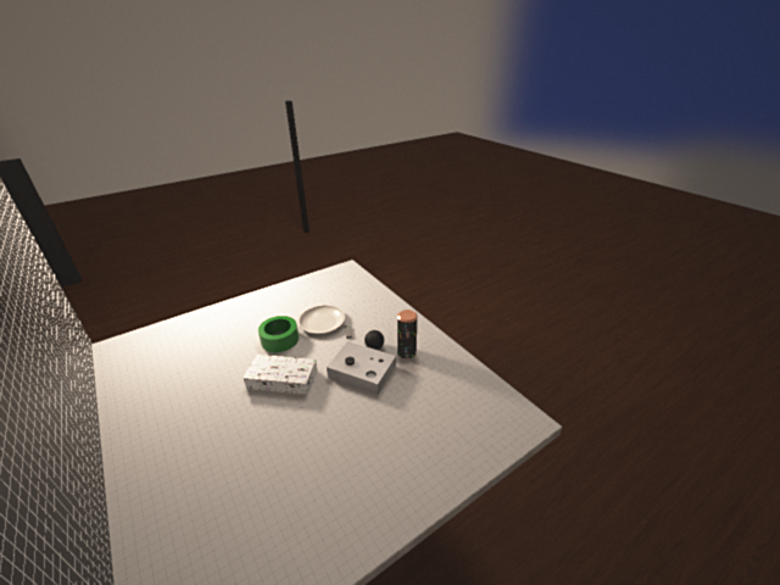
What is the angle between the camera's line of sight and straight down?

56 deg

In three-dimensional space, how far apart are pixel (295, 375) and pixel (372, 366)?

7.5 inches

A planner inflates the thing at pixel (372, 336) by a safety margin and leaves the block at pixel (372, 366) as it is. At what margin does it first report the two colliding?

0.6 inches

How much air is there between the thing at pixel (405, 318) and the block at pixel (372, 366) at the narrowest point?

1.3 inches

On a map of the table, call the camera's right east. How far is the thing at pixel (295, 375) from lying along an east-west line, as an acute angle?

7 deg

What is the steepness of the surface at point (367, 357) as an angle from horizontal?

1 deg

